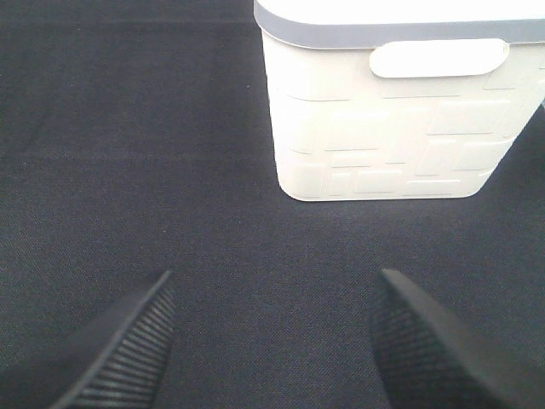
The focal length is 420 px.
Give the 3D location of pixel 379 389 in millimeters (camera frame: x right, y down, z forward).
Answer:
(76, 142, 305)

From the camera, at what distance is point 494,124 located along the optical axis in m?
0.331

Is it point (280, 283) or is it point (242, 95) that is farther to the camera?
point (242, 95)

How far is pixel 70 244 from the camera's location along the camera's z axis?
380 mm

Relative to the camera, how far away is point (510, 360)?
0.252 feet

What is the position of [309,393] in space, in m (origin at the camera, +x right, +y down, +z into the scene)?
(0.026, 0.144, 0.304)

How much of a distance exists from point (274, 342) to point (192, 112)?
277 millimetres

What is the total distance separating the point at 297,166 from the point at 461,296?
0.560 feet

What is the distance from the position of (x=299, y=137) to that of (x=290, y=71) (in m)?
0.062

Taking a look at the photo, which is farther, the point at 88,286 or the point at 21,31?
the point at 21,31

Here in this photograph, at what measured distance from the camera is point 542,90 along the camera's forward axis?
1.000ft

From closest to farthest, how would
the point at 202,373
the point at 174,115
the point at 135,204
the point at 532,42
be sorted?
the point at 532,42, the point at 202,373, the point at 135,204, the point at 174,115

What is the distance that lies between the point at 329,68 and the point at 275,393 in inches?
9.00

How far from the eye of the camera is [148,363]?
9.7cm

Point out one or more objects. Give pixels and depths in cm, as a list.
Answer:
- white bin (383, 118): 32.3 cm

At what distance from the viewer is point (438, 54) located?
0.899ft

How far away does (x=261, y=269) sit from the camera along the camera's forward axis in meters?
0.364

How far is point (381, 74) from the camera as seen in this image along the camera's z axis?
11.15 inches
